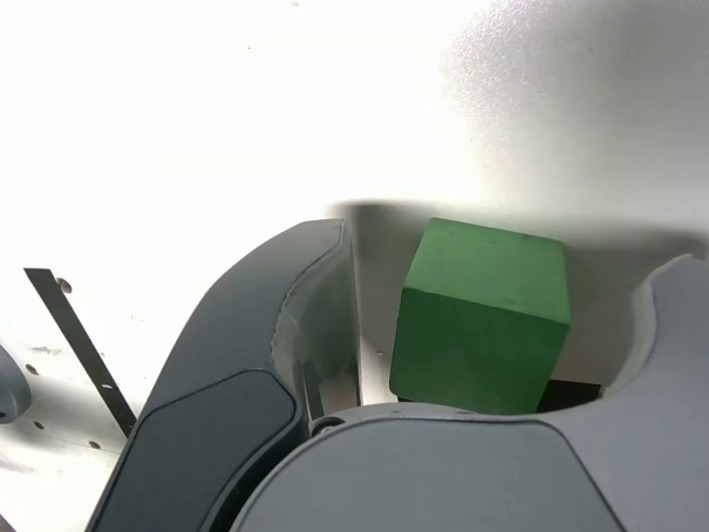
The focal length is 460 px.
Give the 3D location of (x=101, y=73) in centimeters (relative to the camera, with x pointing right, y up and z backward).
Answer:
(-8.8, 6.7, -15.6)

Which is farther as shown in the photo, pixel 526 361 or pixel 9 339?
pixel 9 339

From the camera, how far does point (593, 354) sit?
15.3 cm

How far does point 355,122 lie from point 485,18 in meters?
0.044

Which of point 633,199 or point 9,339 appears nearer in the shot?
point 633,199

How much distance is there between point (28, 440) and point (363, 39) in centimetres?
39.4

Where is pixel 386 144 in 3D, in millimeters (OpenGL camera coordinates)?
(9, 36, -138)

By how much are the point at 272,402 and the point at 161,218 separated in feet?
0.449

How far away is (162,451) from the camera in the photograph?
6.4 centimetres

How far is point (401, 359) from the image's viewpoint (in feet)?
0.416

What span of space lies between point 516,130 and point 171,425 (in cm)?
10.9

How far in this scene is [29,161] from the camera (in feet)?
0.620

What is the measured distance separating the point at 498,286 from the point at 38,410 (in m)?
0.340

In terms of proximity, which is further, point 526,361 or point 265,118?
point 265,118

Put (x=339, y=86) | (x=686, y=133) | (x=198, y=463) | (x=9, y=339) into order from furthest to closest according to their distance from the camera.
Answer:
(x=9, y=339) > (x=339, y=86) > (x=686, y=133) > (x=198, y=463)

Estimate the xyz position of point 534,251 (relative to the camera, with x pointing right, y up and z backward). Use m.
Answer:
(0.051, 0.004, -0.131)

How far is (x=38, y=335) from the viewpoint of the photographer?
0.859 feet

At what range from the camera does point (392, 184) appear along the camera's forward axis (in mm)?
144

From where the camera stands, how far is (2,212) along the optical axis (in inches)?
8.37

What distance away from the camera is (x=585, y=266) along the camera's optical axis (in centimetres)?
13.8

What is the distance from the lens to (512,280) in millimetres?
119

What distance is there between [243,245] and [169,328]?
7.3 centimetres

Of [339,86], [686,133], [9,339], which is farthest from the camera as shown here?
[9,339]
